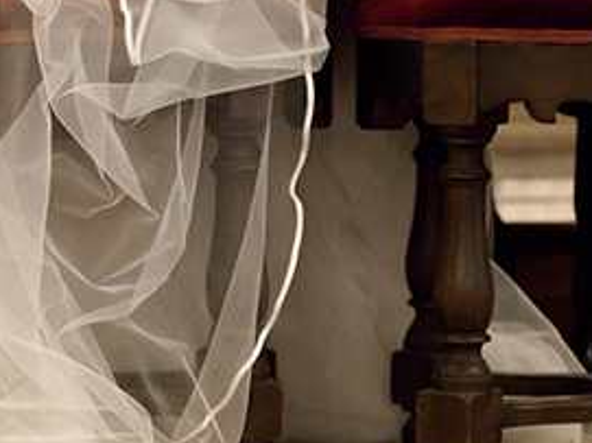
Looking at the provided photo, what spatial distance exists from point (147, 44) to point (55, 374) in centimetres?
40

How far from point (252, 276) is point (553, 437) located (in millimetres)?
912

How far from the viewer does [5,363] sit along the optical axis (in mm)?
4514

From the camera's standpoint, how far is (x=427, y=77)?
15.5ft

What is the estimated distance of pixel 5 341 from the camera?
4494mm

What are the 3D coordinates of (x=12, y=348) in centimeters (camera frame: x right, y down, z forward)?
(-32, 14, 449)

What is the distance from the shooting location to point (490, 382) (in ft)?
15.8

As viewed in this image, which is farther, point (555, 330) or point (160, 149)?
point (555, 330)

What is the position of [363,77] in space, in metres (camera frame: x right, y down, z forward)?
(0.09, -0.19, 5.16)

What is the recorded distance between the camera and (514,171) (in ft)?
27.5

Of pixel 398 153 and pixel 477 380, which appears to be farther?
pixel 398 153

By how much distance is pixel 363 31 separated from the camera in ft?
16.2

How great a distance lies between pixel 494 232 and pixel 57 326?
1691 mm

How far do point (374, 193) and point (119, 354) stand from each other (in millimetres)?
900

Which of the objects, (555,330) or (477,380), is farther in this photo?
(555,330)

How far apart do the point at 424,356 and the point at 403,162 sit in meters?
0.42

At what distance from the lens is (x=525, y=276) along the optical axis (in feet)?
20.8

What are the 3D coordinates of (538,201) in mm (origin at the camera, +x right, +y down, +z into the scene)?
(423, -34, 6867)

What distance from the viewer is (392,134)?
5671 mm

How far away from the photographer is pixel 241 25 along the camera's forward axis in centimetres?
463

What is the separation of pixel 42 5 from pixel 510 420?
81 centimetres
